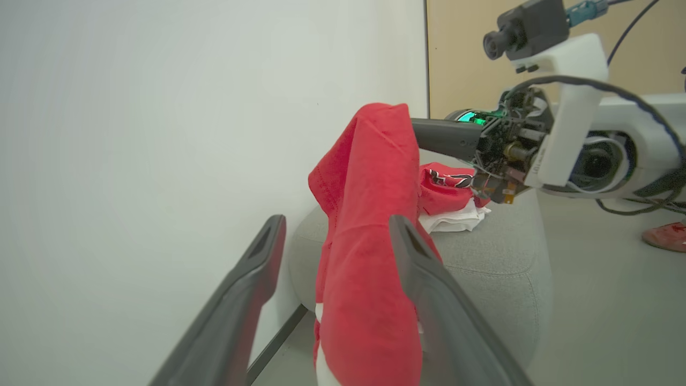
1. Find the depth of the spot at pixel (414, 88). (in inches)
58.7 in.
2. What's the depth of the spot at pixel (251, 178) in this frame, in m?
0.591 m.
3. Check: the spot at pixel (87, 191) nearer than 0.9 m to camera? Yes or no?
Yes.
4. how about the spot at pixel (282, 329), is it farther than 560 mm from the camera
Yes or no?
Yes.
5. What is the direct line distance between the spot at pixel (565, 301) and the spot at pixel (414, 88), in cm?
120.4 cm.
